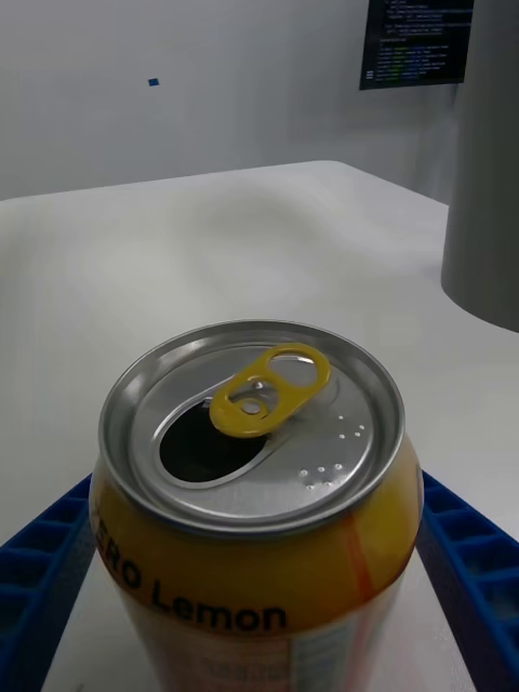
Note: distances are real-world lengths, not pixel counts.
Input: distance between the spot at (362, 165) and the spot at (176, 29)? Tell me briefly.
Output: About 71.6 centimeters.
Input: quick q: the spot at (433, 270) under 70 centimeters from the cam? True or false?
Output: True
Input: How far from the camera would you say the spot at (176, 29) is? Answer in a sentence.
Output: The depth is 107.3 centimeters.
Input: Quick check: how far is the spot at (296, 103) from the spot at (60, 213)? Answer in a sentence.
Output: It comes to 96.6 centimeters.
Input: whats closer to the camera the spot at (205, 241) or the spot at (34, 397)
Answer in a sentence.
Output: The spot at (34, 397) sits closer.
